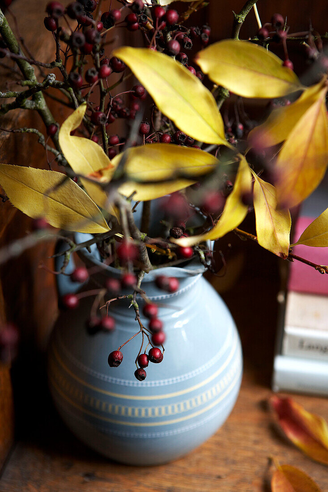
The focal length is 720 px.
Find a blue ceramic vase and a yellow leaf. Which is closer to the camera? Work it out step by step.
Blue ceramic vase: pixel (166, 384), depth: about 63.4 cm
Yellow leaf: pixel (159, 169), depth: about 46.4 cm
Compare the depths: 46.4 < 63.4
Closer to the camera: yellow leaf
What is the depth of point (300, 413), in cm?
81.3
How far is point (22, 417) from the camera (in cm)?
80.1
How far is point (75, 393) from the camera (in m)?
0.66
